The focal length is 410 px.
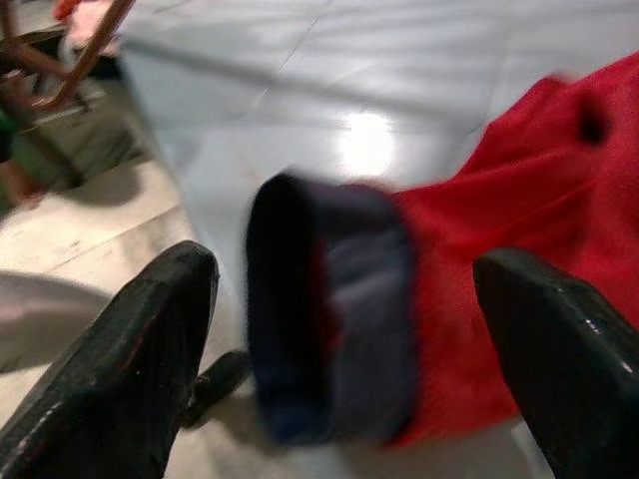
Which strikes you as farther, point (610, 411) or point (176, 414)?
point (176, 414)

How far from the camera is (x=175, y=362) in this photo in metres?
0.075

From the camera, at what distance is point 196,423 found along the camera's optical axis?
2.802 feet

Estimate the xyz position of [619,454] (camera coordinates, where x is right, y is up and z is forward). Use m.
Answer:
(0.047, -0.034, 0.064)

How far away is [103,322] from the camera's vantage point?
0.064 meters

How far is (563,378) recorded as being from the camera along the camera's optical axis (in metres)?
0.069

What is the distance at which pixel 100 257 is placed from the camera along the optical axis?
112.5cm

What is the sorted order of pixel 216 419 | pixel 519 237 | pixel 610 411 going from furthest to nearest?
pixel 216 419
pixel 519 237
pixel 610 411

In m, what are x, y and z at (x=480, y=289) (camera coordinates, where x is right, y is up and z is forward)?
(0.039, -0.013, 0.096)

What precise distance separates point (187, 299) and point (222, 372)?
86.8 centimetres

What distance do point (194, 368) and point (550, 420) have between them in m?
0.073

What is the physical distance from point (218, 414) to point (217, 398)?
0.032 m

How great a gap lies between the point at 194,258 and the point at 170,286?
0.017 m

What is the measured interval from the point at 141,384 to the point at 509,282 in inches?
2.86

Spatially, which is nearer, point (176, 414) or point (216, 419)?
point (176, 414)

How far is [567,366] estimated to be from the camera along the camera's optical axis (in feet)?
0.223

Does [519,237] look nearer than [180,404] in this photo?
No

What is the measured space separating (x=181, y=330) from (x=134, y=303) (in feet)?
0.045

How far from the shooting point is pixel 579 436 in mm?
66

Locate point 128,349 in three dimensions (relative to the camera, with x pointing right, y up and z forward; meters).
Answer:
(-0.028, -0.017, 0.060)

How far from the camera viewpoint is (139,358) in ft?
0.202

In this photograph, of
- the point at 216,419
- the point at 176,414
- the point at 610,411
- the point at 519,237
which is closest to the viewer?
the point at 610,411

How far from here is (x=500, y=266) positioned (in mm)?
88
